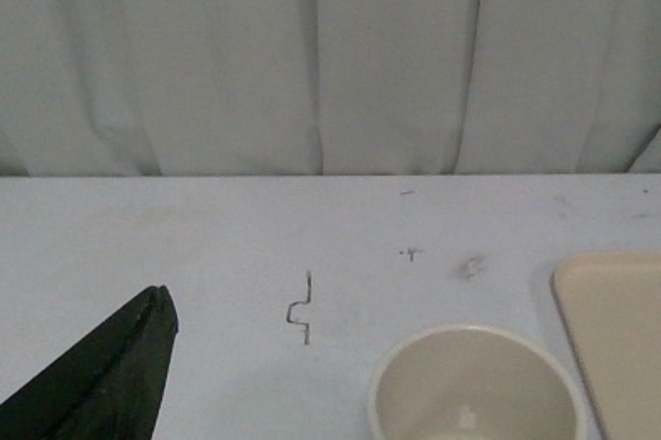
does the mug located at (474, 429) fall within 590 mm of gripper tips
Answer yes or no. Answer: Yes.
